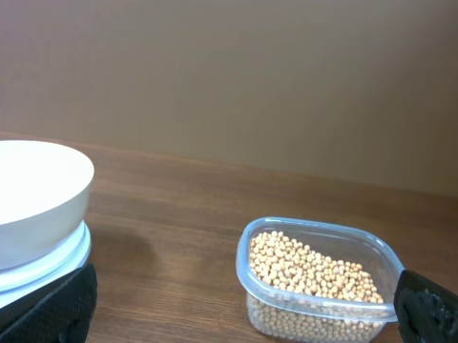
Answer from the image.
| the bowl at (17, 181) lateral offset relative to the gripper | 27 cm to the left |
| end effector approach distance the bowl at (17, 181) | 24 cm |
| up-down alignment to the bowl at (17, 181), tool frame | 9 cm down |
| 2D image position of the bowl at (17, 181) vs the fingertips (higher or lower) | higher |
